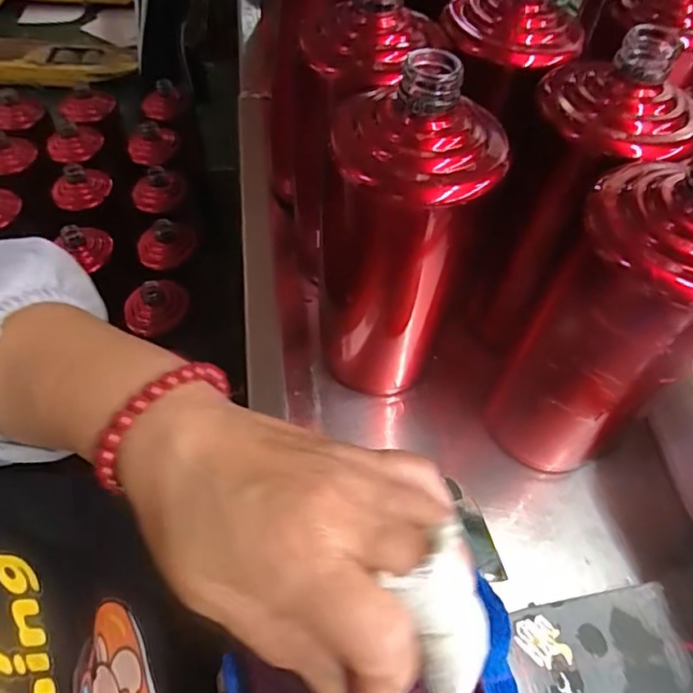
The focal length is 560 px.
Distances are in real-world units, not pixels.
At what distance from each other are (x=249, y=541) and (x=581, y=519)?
9.11 inches

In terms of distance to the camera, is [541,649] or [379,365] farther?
[379,365]

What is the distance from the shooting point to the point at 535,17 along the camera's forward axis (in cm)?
30.8

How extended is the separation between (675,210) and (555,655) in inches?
8.41

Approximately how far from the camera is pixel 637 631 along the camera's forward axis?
11.08 inches

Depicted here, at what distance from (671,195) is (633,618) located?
210mm

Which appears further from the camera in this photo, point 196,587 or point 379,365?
point 379,365

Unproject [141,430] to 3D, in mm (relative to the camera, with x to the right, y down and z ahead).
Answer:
(-78, 32, 210)

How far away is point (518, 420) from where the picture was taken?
33.9 cm

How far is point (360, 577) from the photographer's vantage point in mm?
168

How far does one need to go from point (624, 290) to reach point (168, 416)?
7.69 inches

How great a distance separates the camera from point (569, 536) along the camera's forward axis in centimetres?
32.0

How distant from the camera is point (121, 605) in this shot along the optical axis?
11.17 inches

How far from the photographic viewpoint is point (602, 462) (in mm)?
344

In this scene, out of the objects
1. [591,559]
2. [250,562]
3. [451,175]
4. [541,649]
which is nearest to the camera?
[250,562]

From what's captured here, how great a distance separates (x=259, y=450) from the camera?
202 millimetres

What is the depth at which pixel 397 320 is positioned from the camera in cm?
33.0

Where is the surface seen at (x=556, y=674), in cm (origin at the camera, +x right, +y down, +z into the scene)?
(10.1, 15.8, 26.7)

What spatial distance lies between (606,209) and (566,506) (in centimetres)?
18.3

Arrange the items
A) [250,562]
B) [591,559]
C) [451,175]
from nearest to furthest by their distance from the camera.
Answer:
[250,562] < [451,175] < [591,559]

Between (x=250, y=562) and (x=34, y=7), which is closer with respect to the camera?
(x=250, y=562)

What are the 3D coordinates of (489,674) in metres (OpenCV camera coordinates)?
(0.063, 0.144, 0.244)

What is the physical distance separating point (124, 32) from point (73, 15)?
19.5 centimetres
